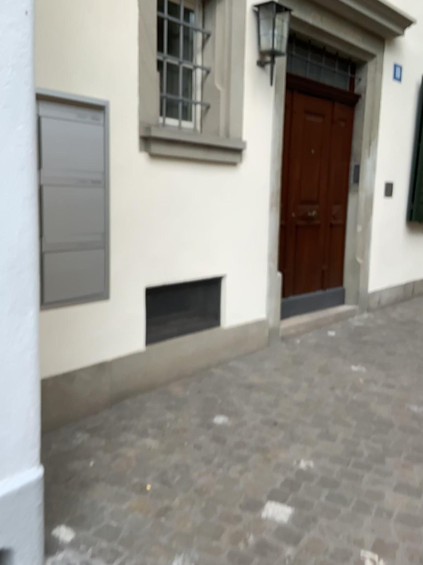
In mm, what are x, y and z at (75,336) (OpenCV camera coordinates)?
(-689, 275, 3036)

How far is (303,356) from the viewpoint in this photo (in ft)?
14.9

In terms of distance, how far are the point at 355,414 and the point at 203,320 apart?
112cm

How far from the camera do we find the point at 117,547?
2122 millimetres

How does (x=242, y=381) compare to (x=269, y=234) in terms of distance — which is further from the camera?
(x=269, y=234)

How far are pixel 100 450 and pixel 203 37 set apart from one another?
2.54 m

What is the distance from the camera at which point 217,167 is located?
3.80 m

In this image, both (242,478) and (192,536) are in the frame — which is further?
(242,478)

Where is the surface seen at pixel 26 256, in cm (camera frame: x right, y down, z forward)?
(-55, -8, 176)

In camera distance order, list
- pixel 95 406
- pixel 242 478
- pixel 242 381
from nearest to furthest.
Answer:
pixel 242 478 < pixel 95 406 < pixel 242 381

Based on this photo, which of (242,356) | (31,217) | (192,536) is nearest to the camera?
(31,217)

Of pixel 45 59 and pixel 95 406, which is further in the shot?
pixel 95 406

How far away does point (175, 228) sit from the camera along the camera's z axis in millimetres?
3574

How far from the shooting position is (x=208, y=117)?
3.82 metres

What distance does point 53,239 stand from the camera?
9.33 ft

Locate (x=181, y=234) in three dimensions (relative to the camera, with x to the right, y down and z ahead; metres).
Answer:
(-0.19, -0.29, 3.62)

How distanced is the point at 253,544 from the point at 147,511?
0.44 m

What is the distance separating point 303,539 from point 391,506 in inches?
19.1

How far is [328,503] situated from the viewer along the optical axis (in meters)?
2.48

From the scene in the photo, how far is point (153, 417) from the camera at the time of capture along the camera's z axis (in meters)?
3.20

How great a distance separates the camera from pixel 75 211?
9.71 ft

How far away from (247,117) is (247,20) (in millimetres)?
625

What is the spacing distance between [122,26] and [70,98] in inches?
21.1
